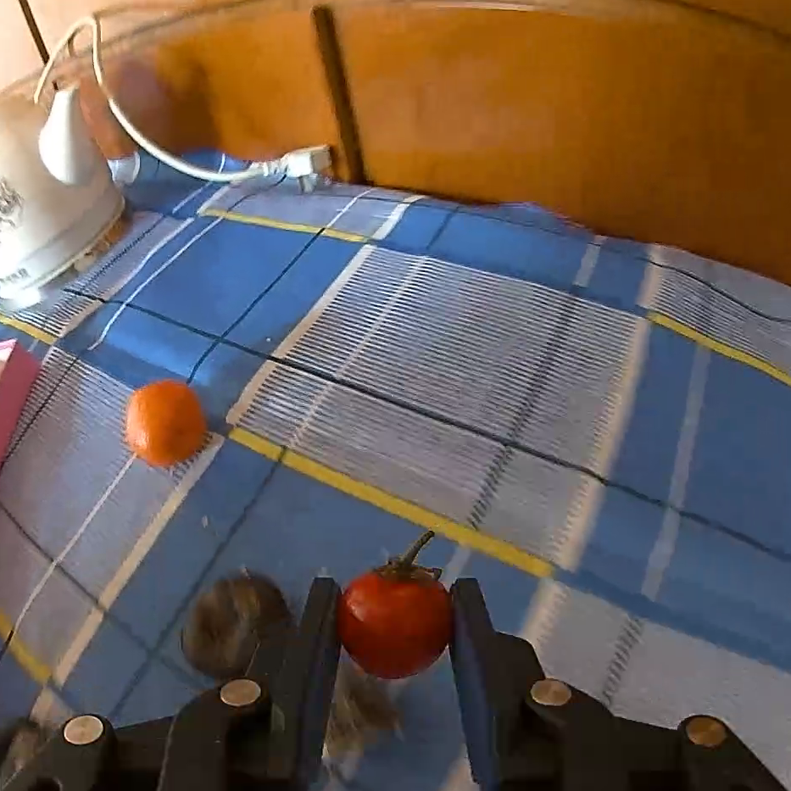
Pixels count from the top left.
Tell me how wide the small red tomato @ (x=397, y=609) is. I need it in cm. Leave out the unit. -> 2.5
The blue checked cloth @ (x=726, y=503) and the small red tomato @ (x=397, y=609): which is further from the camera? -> blue checked cloth
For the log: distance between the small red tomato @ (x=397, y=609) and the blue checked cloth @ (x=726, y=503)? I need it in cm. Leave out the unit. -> 17.3
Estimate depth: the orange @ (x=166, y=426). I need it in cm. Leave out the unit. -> 21.9
